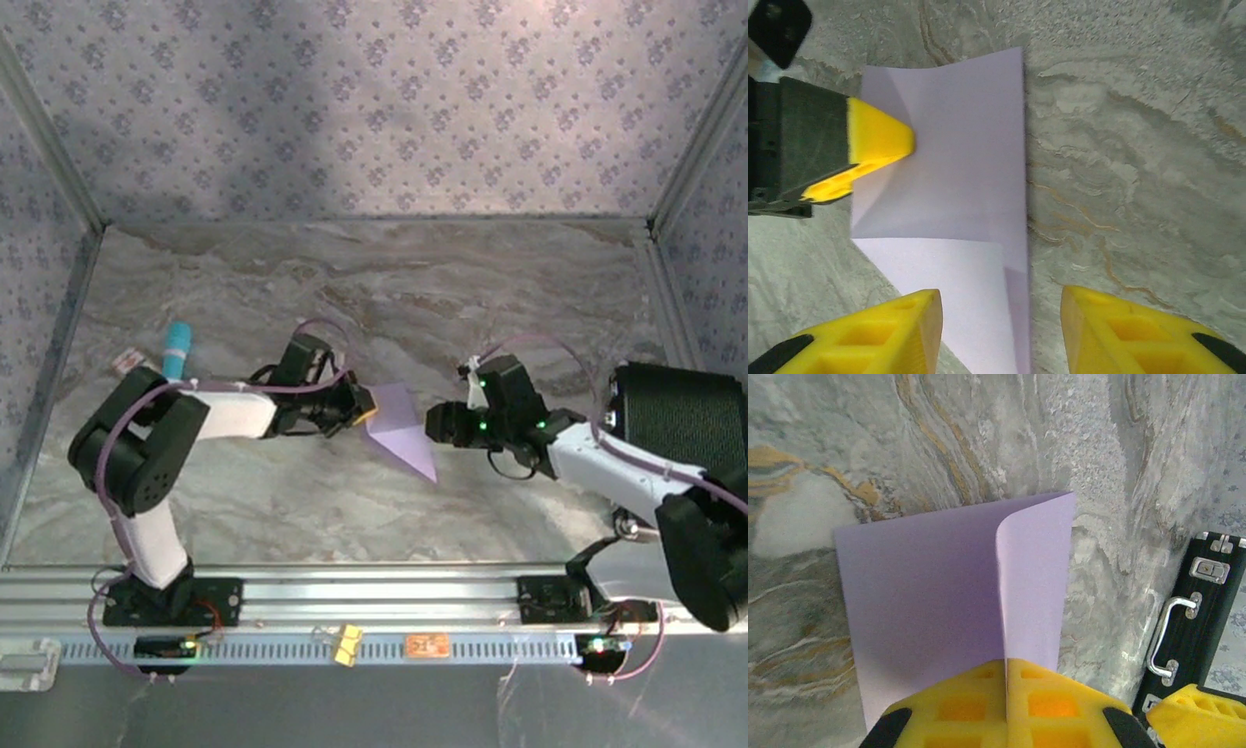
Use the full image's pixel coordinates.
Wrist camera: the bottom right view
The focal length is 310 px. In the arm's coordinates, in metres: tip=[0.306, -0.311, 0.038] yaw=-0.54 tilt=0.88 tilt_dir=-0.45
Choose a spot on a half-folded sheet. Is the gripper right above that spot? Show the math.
Half-folded sheet: pixel (928, 600)
Where the gripper would land: (965, 653)
Offset right in the picture ≈ -0.011 m
Offset up in the picture ≈ 0.025 m
Picture right, in the arm's axes = (cos(yaw), sin(yaw)) = (cos(-0.54), sin(-0.54)) = (0.858, -0.514)
Picture up, in the arm's axes = (-sin(yaw), cos(yaw)) = (0.514, 0.858)
Move = offset right * picture right + offset up * picture up = -0.011 * (0.858, -0.514) + 0.025 * (0.514, 0.858) = (0.003, 0.027) m
Target = tip + move = (0.306, -0.311) + (0.003, 0.027) = (0.309, -0.284) m
Distance to move = sqrt(0.003^2 + 0.027^2) = 0.027 m
Lined up (within 0.02 m)? 0.027 >= 0.02, so no
